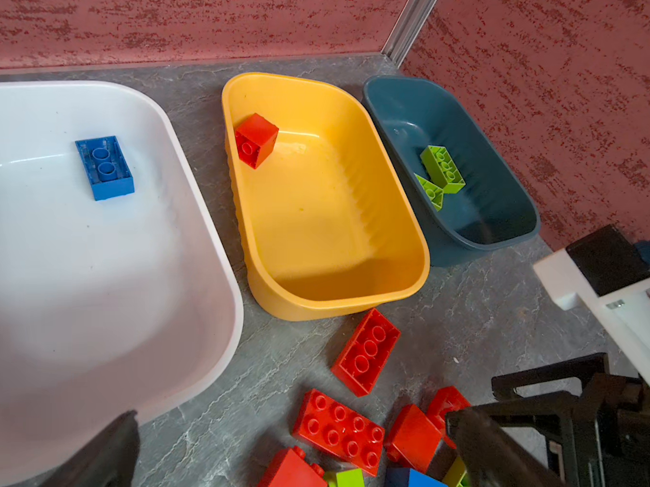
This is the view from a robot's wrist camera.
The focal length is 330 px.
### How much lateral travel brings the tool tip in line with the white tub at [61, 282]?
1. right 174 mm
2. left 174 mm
2.

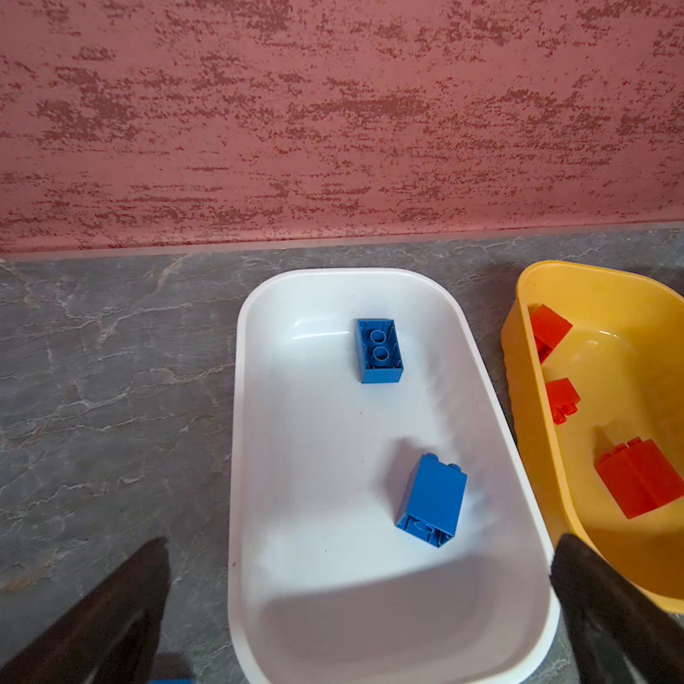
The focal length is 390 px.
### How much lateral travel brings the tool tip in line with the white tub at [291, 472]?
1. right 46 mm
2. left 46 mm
2.

